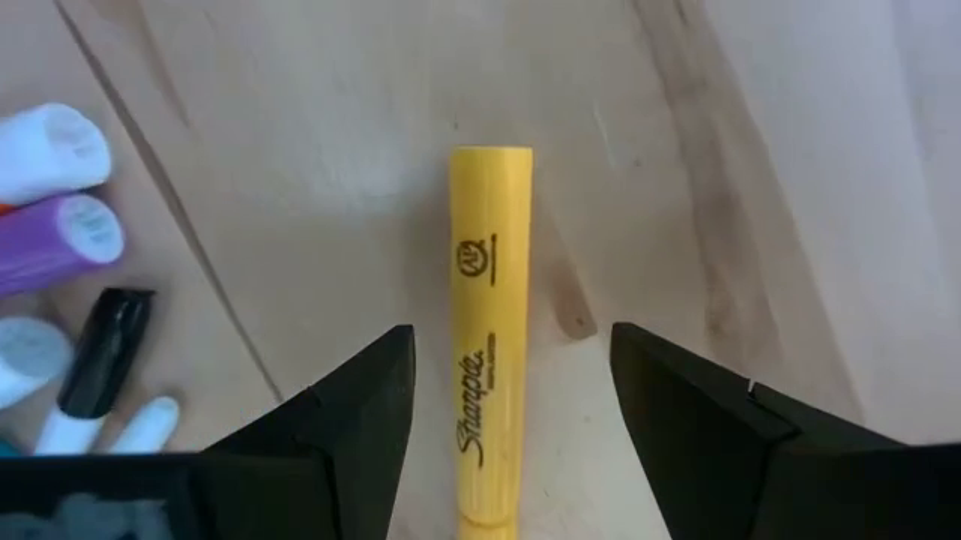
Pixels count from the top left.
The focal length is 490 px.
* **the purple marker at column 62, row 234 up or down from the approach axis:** up
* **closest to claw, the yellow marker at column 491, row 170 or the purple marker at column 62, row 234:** the yellow marker
